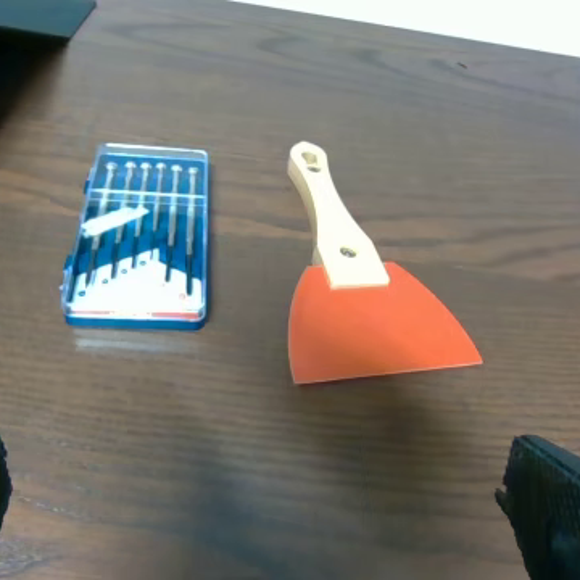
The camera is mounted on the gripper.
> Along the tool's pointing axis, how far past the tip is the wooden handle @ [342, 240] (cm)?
21.0 cm
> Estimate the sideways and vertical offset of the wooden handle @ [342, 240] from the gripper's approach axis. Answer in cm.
Right 5.0 cm; down 2.8 cm
